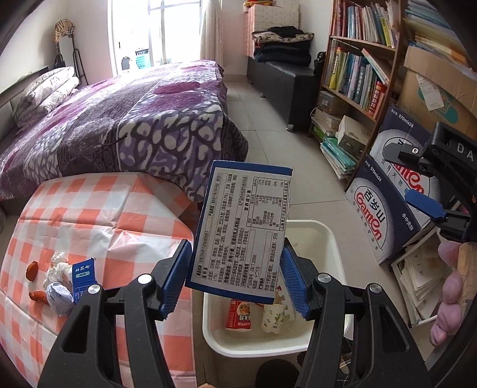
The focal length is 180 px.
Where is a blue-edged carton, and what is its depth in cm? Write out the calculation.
Pixel: (241, 229)
Edges: (199, 223), (284, 237)
Size in pixels = √((284 - 199)² + (237 - 223)²) = 86 px
Physical size ≈ 5.5 cm
Distance from the camera = focal length × physical size / size in pixels = 180 × 5.5 / 86 = 11.5 cm
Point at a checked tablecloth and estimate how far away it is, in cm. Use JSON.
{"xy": [89, 209], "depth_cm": 31.1}
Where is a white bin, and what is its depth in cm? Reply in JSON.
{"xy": [334, 247], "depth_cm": 28.5}
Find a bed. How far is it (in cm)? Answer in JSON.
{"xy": [119, 119], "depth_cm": 41.6}
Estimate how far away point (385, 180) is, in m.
0.483
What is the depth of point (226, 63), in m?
1.834
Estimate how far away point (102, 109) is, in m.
0.485
